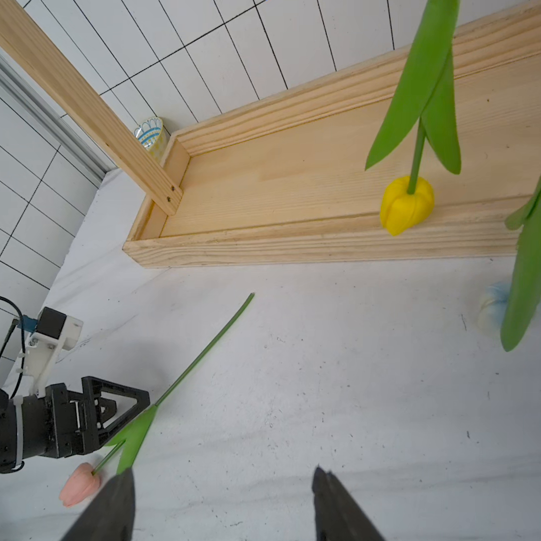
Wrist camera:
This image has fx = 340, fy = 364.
gripper to the yellow tulip located at (406, 209): go left or go right?
right
Depth of the yellow tulip located at (406, 209) from the viewer, in inches? Roughly is fine. Leave out the unit.
11
